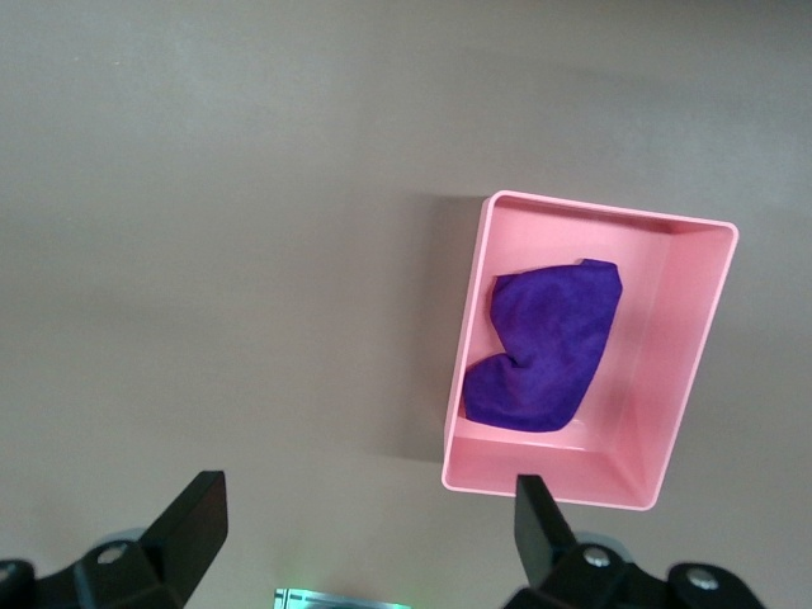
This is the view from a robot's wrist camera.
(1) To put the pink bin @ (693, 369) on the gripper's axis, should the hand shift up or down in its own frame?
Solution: Move down.
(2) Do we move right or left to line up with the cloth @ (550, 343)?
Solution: The cloth? right.
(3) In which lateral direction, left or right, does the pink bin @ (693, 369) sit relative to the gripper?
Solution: Pretty sure it's right.
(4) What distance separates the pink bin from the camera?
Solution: I'd estimate 19.6 inches.
